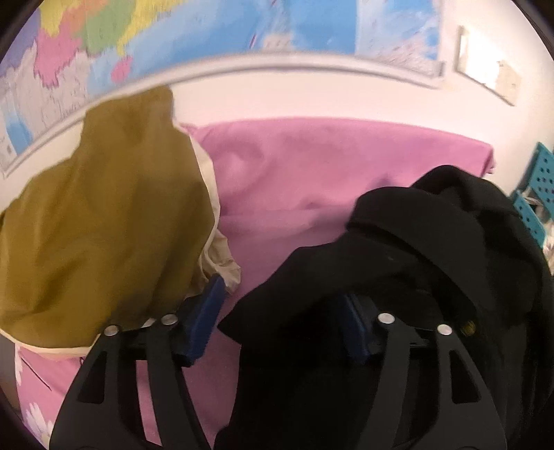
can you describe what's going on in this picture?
an olive-and-cream garment and a dark, crumpled piece of clothing are lying on pink bedding, with black gripper fingers in the foreground. behind them is a pale wall with a colourful map-like picture along the top.
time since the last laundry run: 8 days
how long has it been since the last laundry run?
8 days
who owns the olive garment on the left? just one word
unknown
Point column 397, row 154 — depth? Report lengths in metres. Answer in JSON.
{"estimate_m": 0.294}
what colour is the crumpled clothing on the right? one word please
black
